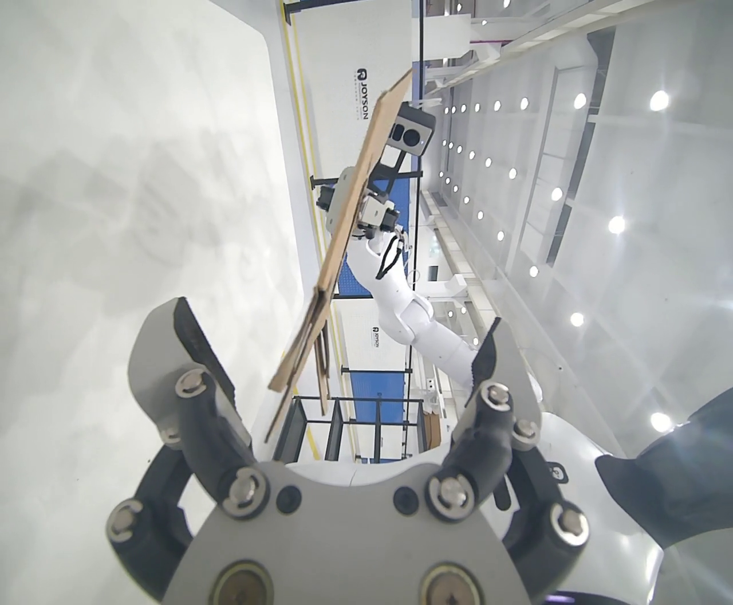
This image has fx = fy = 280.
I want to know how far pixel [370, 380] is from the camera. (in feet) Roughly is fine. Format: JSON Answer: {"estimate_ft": 13}
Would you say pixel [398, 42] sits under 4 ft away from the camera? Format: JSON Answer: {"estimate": false}
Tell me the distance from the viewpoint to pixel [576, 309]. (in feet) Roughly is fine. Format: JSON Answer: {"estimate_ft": 12}
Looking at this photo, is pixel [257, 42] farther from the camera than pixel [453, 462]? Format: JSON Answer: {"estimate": true}
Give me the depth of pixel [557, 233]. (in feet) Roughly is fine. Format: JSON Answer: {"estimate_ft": 14}
